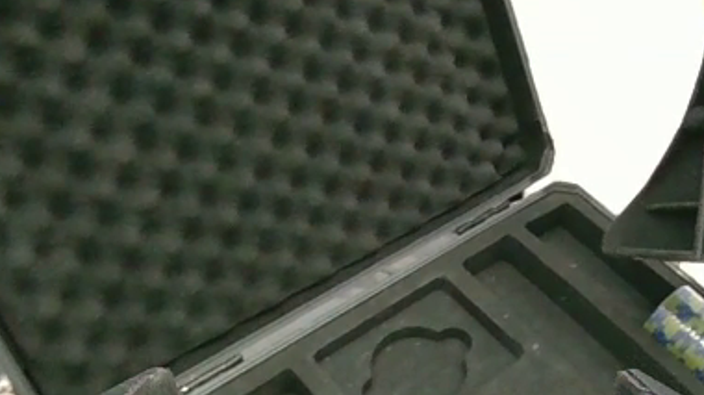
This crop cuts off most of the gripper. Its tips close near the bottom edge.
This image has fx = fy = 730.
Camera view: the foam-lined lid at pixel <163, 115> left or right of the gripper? left
